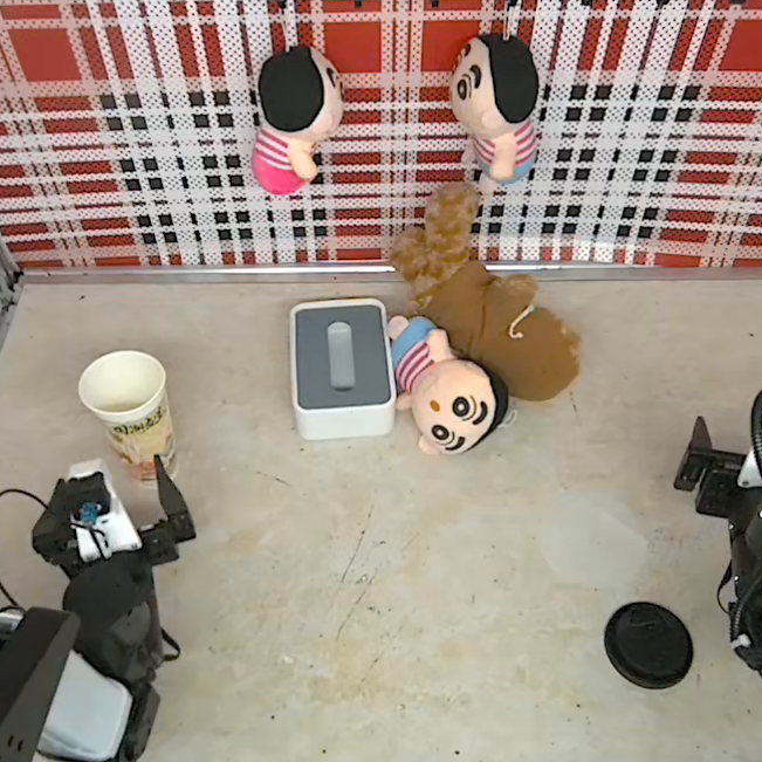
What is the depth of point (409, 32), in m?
0.998
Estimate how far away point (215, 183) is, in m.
1.180
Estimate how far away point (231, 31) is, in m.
0.992
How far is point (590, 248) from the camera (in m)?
1.285
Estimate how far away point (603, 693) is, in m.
0.868
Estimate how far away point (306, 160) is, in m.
1.000
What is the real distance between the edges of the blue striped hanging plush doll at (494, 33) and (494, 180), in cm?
16.1
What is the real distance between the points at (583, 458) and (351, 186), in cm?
48.0
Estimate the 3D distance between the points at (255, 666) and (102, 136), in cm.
68.3
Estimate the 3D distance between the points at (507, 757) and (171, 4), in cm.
87.4
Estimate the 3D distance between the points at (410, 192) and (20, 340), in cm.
58.1
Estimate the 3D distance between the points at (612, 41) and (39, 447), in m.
0.852
